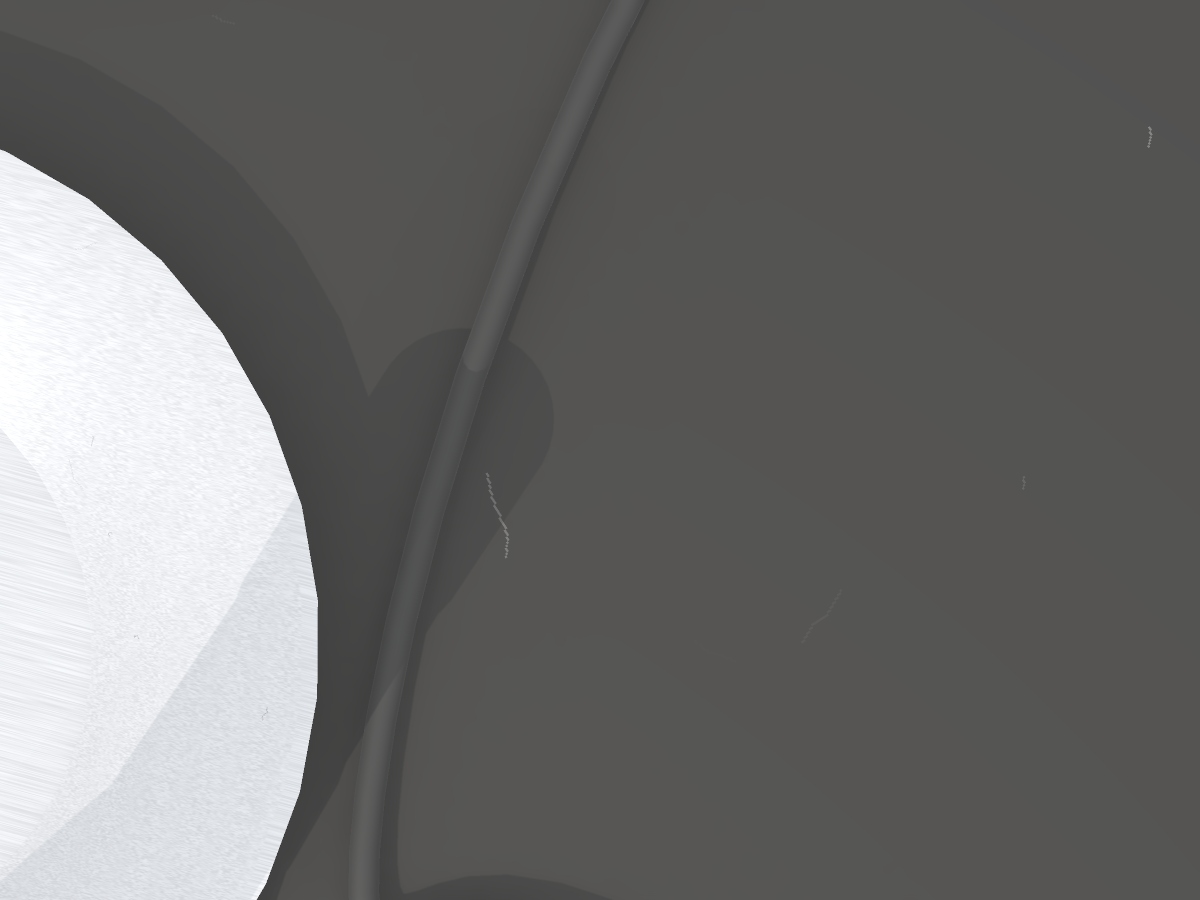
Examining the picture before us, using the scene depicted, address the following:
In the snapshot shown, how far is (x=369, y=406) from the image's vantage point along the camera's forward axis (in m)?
0.825

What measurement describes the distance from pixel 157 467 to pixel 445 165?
0.087 meters

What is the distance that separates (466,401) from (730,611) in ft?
0.228

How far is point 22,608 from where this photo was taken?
0.818 metres

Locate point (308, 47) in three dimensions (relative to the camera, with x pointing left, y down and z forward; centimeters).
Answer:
(6.1, -8.4, 83.2)

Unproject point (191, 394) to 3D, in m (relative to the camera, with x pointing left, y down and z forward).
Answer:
(0.083, -0.011, 0.811)

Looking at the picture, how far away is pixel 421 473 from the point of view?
0.824 m

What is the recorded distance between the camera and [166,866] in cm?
80.4

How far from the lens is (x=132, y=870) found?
80.6 centimetres

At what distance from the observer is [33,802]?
81.4 cm

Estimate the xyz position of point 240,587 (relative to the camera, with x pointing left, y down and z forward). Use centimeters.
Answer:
(7.3, 2.8, 80.8)

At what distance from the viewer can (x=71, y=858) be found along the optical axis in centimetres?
81.0

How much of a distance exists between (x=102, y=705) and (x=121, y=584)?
0.025 m

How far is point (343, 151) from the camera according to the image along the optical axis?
2.723ft

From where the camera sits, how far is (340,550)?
0.823 m

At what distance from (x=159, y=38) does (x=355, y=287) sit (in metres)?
0.067

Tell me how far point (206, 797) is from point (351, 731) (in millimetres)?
34
